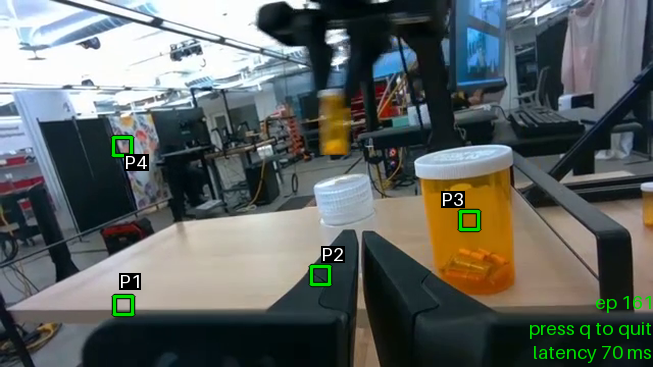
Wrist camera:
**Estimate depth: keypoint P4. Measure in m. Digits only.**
4.0

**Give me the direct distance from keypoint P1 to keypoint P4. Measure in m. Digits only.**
4.5

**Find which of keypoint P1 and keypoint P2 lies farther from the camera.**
keypoint P1

